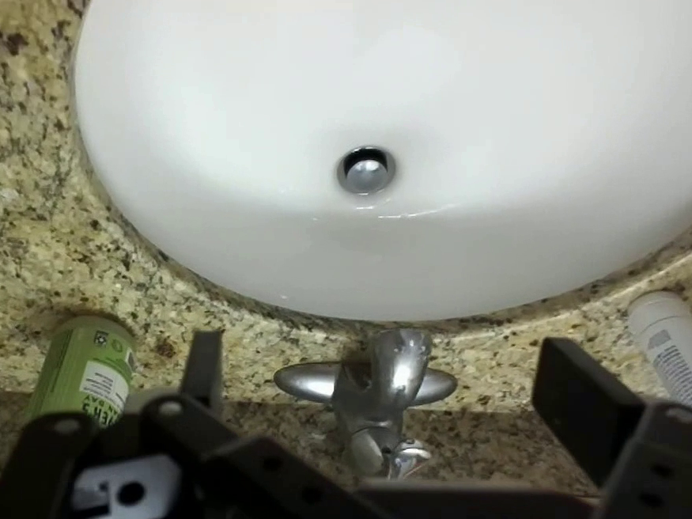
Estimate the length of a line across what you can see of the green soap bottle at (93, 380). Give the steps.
Actual size ~ 6.8 cm
Endpoints: (43, 362), (129, 393)
Size in pixels = sqrt((129 - 43)**2 + (393 - 362)**2) = 91 px
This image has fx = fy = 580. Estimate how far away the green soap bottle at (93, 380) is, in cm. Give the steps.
Distance = focal length * actual size / size in pixels = 580 * 6.8 / 91 = 43.3 cm
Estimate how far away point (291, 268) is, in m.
0.450
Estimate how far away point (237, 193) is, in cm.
39.7
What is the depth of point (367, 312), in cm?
48.2
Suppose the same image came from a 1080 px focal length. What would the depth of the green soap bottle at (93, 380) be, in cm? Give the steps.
Distance = focal length * actual size / size in pixels = 1080 * 6.8 / 91 = 80.7 cm
